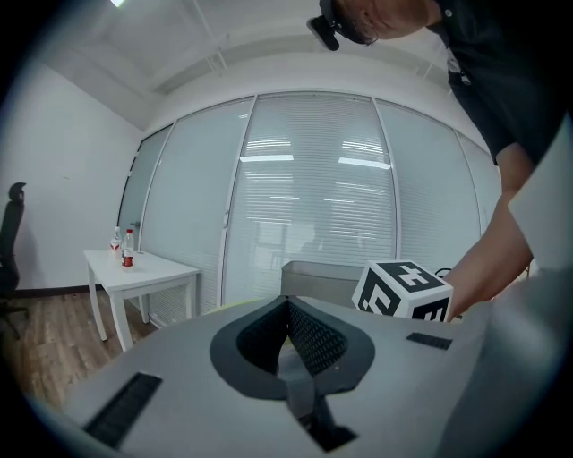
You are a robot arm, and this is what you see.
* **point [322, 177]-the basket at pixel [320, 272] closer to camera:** The basket at pixel [320, 272].
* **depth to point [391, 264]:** 4.8 in.
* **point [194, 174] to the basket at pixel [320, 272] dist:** 46.5 in.
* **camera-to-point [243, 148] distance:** 36.1 in.
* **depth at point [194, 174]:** 37.5 in.
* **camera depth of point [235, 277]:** 32.6 in.
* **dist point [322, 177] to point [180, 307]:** 55.9 in.
